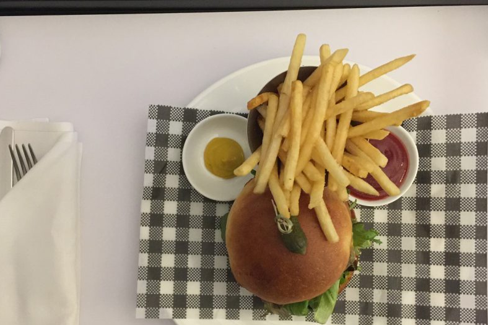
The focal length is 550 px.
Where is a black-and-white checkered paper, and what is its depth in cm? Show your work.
Location: (390, 270)
Edges: (141, 237), (486, 237)
Apparent size = 486 - 141 = 345 px
Actual size ≈ 30.2 cm
Distance = focal length * actual size / apparent size = 550 * 30.2 / 345 = 48.1 cm
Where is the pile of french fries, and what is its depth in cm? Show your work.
Location: (323, 134)
Edges: (277, 208), (413, 54)
Apparent size = sqrt((413 - 277)^2 + (208 - 54)^2) = 205 px
Actual size ≈ 14.3 cm
Distance = focal length * actual size / apparent size = 550 * 14.3 / 205 = 38.4 cm
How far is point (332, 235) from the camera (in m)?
0.387
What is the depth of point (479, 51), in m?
0.501
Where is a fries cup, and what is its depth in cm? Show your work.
Location: (254, 112)
Edges: (247, 137), (301, 67)
Apparent size = sqrt((301 - 247)^2 + (137 - 67)^2) = 88 px
Actual size ≈ 7.0 cm
Distance = focal length * actual size / apparent size = 550 * 7.0 / 88 = 43.8 cm
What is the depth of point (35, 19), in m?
0.518
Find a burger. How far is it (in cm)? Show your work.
Location: (288, 264)
Edges: (221, 229), (352, 273)
Apparent size = sqrt((352 - 221)^2 + (273 - 229)^2) = 138 px
Actual size ≈ 10.1 cm
Distance = focal length * actual size / apparent size = 550 * 10.1 / 138 = 40.3 cm
